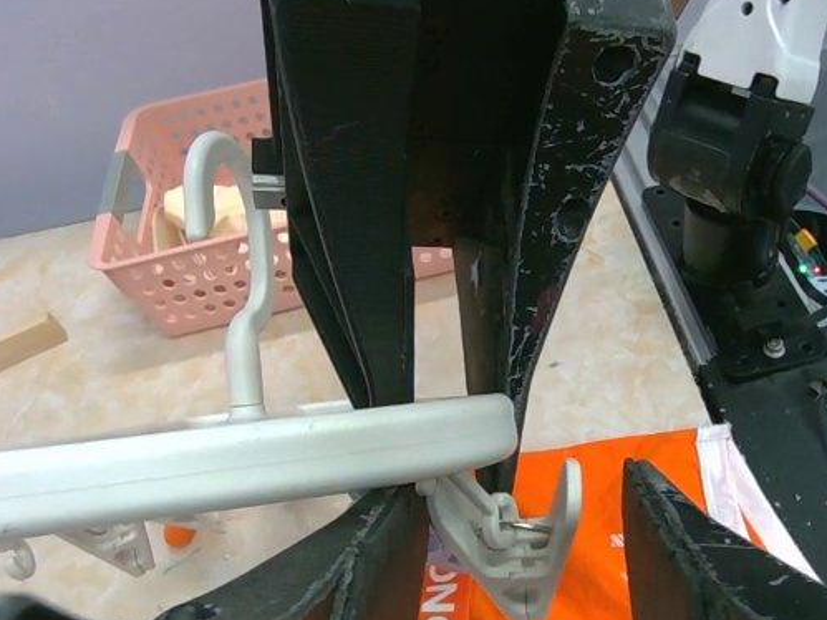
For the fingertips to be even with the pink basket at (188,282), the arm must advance 30.0 centimetres.
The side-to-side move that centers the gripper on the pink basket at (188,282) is 23.8 centimetres to the left.
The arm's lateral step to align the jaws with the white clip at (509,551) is 0.3 centimetres to the left.
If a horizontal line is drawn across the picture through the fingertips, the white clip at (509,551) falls below it.
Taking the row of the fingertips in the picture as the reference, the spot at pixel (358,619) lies below it.
